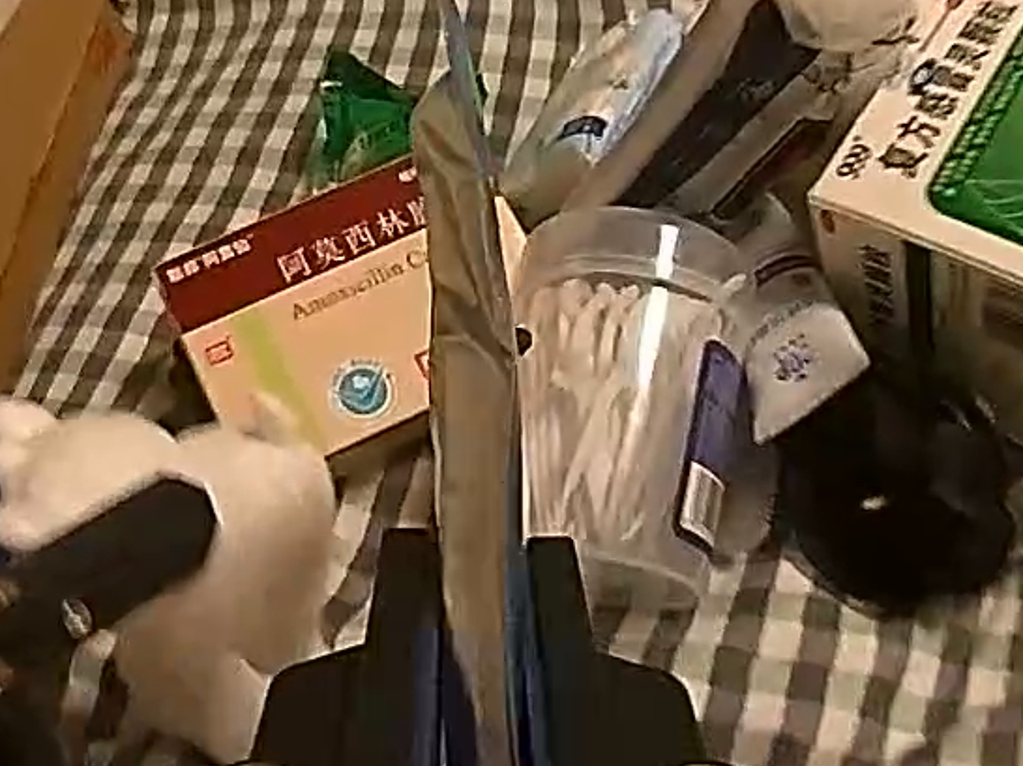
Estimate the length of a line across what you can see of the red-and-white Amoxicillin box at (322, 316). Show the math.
Actual size ~ 7.2 cm
Opposite edges: (278, 212), (377, 443)
Size in pixels = sqrt((377 - 278)**2 + (443 - 212)**2) = 251 px
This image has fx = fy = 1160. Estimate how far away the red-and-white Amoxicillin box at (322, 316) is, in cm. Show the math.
Depth = focal length * actual size / size in pixels = 1160 * 7.2 / 251 = 33.3 cm
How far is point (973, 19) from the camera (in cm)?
28.4
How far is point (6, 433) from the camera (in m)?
0.197
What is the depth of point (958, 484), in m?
0.245
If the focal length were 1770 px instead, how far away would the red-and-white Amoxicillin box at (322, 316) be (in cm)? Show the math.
Depth = focal length * actual size / size in pixels = 1770 * 7.2 / 251 = 50.8 cm
